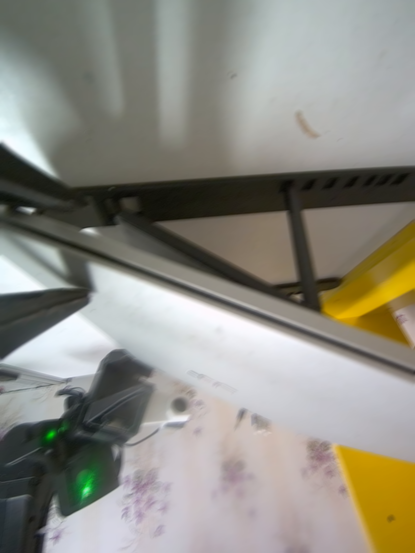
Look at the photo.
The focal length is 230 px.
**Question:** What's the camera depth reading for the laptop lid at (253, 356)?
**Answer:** From the look of it, the laptop lid at (253, 356) is 8.5 cm from the camera.

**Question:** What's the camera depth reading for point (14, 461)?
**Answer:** The camera sees point (14, 461) at a depth of 33.4 cm.

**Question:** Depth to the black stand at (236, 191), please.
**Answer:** Relative to the camera, the black stand at (236, 191) sits at a depth of 13.7 cm.

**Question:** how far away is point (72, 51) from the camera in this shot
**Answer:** The depth of point (72, 51) is 7.4 cm.

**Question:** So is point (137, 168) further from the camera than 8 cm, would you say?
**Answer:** Yep.

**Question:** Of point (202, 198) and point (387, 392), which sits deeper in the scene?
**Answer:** Of point (202, 198) and point (387, 392), the one with the larger depth is point (202, 198).

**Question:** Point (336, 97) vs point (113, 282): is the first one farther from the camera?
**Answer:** Yep.

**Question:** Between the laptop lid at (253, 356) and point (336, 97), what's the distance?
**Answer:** In the real scene, the laptop lid at (253, 356) and point (336, 97) are separated by 11.8 cm, point to point.

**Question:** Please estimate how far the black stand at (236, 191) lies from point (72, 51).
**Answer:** As the crow flies, the black stand at (236, 191) to point (72, 51) is 9.1 cm.

